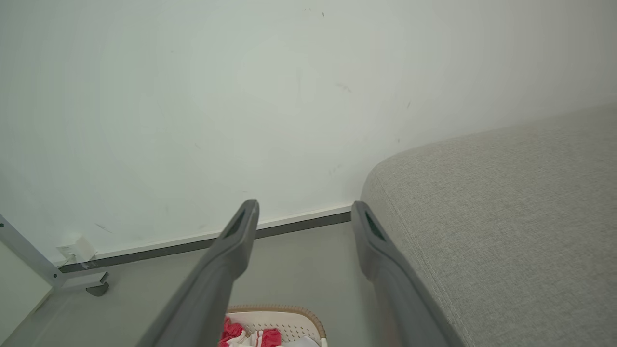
How much distance separates the camera from the basket near (289, 318)?
Answer:
Looks like 0.448 m.
Now determine: point (549, 276) or point (66, 201), which is farther from the camera?
Answer:
Point (66, 201), I'd say.
i need the depth for point (284, 332)
Answer:
Around 0.471 m.
closer one? point (279, 41) / point (549, 301)
Answer:
Point (549, 301), I think.
What's the depth of point (431, 104) in this frame?
Answer:
Around 0.613 m.
please estimate depth for point (274, 167)
Answer:
Depth: 0.706 m.
How far is point (66, 201) away from the basket near (289, 318)?
Answer:
I'd say 0.864 m.
